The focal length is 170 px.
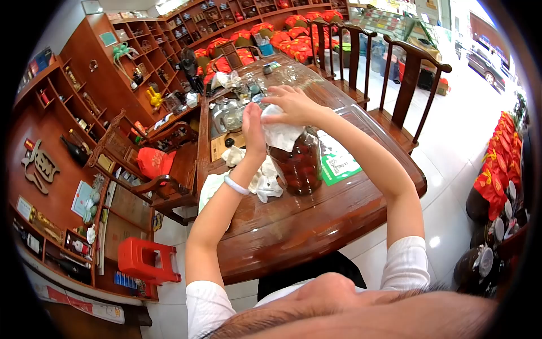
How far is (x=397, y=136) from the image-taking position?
85.1 centimetres

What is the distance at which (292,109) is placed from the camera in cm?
30.7

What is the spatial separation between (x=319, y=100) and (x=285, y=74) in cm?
40.9

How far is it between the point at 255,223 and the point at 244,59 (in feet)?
7.145

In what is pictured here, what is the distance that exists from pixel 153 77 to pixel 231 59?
1077 millimetres

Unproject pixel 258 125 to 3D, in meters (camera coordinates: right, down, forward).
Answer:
(-0.022, -0.083, 0.325)

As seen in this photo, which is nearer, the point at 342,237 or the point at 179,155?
the point at 342,237

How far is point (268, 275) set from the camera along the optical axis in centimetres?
53.9

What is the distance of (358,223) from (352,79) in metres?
1.146

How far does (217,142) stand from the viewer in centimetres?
89.0

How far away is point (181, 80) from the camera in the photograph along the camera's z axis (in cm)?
278.9

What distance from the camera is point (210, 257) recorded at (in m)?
0.285

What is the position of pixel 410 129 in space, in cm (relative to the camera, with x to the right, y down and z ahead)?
(88.3, -24.7, 79.5)

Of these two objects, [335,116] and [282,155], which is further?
[282,155]

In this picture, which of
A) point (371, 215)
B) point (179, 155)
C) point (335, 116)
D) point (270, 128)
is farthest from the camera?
point (179, 155)

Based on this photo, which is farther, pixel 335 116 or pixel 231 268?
pixel 231 268

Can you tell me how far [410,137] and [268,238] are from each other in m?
0.984

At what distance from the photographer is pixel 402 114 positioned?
2.508 ft

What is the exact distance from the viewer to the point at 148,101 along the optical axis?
1404 millimetres

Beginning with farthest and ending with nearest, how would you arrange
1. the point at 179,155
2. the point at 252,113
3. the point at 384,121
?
the point at 179,155 > the point at 384,121 > the point at 252,113

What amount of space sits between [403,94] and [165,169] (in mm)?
1735

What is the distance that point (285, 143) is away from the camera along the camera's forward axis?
352 mm

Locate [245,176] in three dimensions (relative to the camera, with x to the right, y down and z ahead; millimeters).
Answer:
(-48, 14, 340)
